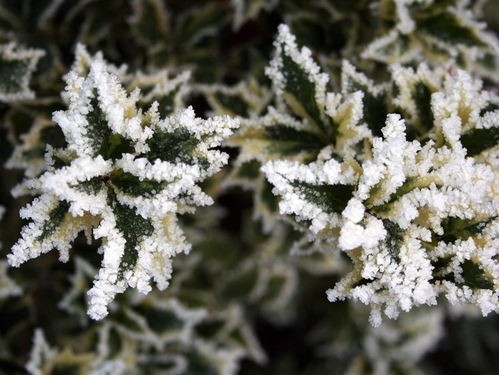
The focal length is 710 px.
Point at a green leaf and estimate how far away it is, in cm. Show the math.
Location: (129, 230)
Endpoints: (110, 189), (132, 268)
Apparent size = √((132 − 110)² + (268 − 189)²) = 82 px
True size ≈ 2.9 cm
Depth = focal length × true size / apparent size = 710 × 2.9 / 82 = 25.1 cm
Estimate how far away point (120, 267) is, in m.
0.248
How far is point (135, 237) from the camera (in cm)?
25.2
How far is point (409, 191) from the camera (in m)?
0.251
